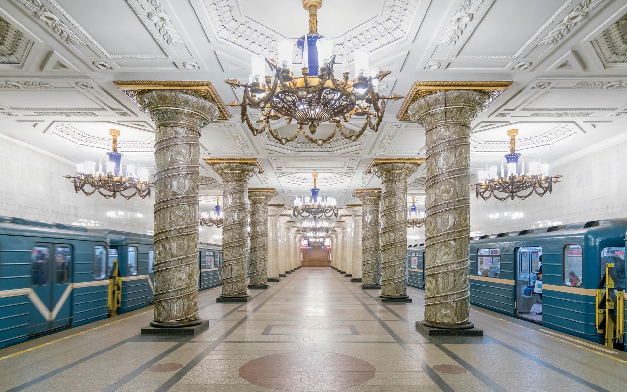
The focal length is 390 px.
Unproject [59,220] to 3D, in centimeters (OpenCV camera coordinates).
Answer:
(-773, 75, 1188)

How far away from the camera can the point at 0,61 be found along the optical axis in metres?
6.10

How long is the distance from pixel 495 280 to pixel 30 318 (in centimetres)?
1048

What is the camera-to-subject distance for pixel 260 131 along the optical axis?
4.93m

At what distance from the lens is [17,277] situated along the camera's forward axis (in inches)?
257

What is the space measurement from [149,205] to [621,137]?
58.1 feet

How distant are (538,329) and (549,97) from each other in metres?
4.66

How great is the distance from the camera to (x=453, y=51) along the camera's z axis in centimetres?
583

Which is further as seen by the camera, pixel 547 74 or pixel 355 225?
pixel 355 225

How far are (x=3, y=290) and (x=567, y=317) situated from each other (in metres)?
9.94

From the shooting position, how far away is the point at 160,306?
23.9ft

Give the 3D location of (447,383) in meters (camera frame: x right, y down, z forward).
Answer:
(1.62, 2.26, 4.72)

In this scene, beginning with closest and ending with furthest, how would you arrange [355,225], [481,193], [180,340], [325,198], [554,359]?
[554,359] → [180,340] → [481,193] → [325,198] → [355,225]

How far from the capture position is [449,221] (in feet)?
23.4

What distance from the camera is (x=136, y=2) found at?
4.75m

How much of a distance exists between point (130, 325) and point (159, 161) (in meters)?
3.74

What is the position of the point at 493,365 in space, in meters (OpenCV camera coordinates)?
(2.52, 2.36, 5.46)

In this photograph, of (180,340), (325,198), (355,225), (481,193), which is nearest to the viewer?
(180,340)

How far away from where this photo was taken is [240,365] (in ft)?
17.8

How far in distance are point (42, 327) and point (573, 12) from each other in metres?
9.80

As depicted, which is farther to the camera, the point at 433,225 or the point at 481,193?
the point at 481,193

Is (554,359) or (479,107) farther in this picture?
(479,107)

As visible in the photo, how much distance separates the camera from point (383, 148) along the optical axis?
36.8 feet
